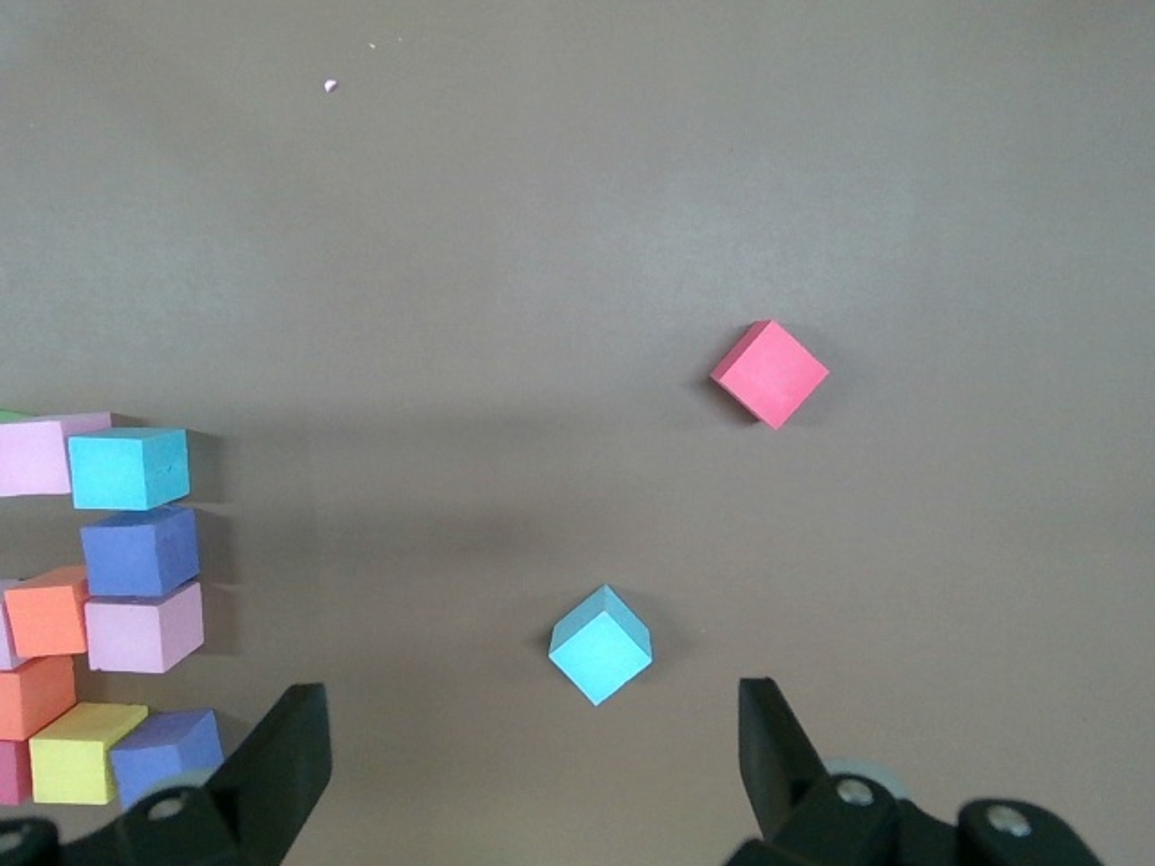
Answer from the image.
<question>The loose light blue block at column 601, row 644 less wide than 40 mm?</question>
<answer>no</answer>
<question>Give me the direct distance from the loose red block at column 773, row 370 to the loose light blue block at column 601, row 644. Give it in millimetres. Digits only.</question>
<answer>254</answer>
